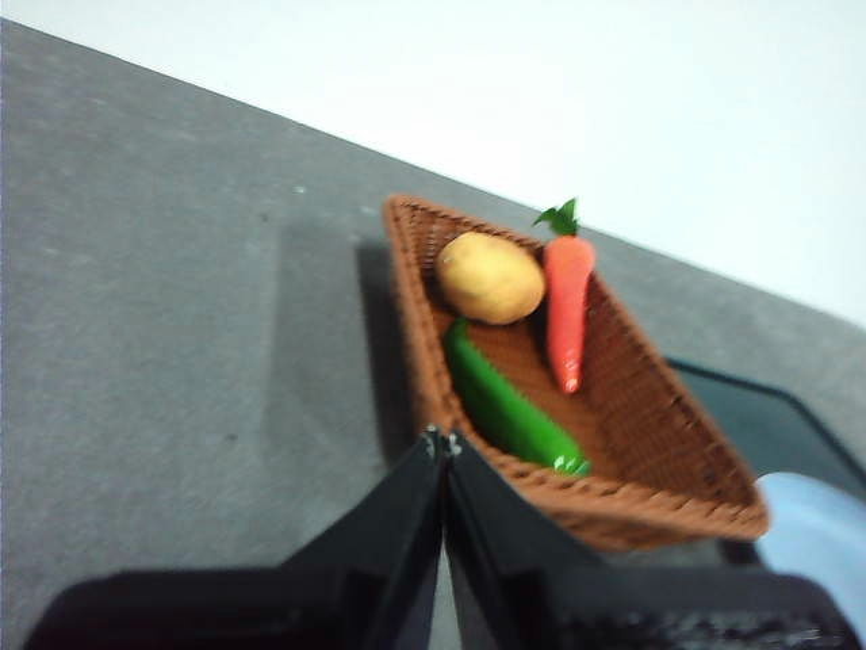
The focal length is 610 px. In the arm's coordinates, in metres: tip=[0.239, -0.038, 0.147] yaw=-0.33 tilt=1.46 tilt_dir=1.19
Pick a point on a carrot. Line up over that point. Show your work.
Carrot: pixel (570, 256)
Going straight down, the gripper lands: below the picture
Error right in the picture ≈ 0.130 m
Error up in the picture ≈ 0.359 m
Picture right, in the arm's axes = (cos(yaw), sin(yaw)) = (cos(-0.33), sin(-0.33)) = (0.946, -0.324)
Picture up, in the arm's axes = (-sin(yaw), cos(yaw)) = (0.324, 0.946)
Move = error right × picture right + error up × picture up = 0.130 × (0.946, -0.324) + 0.359 × (0.324, 0.946) = (0.239, 0.297) m
New position = tip + move = (0.239, -0.038) + (0.239, 0.297) = (0.478, 0.259) m
Length of the move = √(0.239² + 0.297²) = 0.381 m
Lined up already (within 0.02 m)? 0.381 ≥ 0.02, so no
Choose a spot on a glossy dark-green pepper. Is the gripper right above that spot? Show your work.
Glossy dark-green pepper: pixel (506, 419)
Going straight down, the gripper lands: below the picture
Error right in the picture ≈ 0.078 m
Error up in the picture ≈ 0.179 m
Picture right, in the arm's axes = (cos(yaw), sin(yaw)) = (cos(-0.33), sin(-0.33)) = (0.946, -0.324)
Picture up, in the arm's axes = (-sin(yaw), cos(yaw)) = (0.324, 0.946)
Move = error right × picture right + error up × picture up = 0.078 × (0.946, -0.324) + 0.179 × (0.324, 0.946) = (0.132, 0.144) m
New position = tip + move = (0.239, -0.038) + (0.132, 0.144) = (0.371, 0.106) m
Length of the move = √(0.132² + 0.144²) = 0.195 m
Lined up (within 0.02 m)? 0.195 ≥ 0.02, so no
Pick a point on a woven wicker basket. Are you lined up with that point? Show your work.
Woven wicker basket: pixel (669, 481)
Going straight down, the gripper lands: below the picture
Error right in the picture ≈ 0.185 m
Error up in the picture ≈ 0.181 m
Picture right, in the arm's axes = (cos(yaw), sin(yaw)) = (cos(-0.33), sin(-0.33)) = (0.946, -0.324)
Picture up, in the arm's axes = (-sin(yaw), cos(yaw)) = (0.324, 0.946)
Move = error right × picture right + error up × picture up = 0.185 × (0.946, -0.324) + 0.181 × (0.324, 0.946) = (0.234, 0.111) m
New position = tip + move = (0.239, -0.038) + (0.234, 0.111) = (0.473, 0.073) m
Length of the move = √(0.234² + 0.111²) = 0.259 m
Lined up (within 0.02 m)? 0.259 ≥ 0.02, so no
